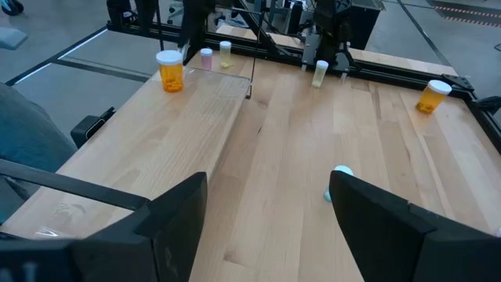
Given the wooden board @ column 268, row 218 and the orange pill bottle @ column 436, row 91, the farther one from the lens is the orange pill bottle.
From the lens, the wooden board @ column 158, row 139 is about 39.5 cm away.
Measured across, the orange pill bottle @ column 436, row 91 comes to 4.4 cm.
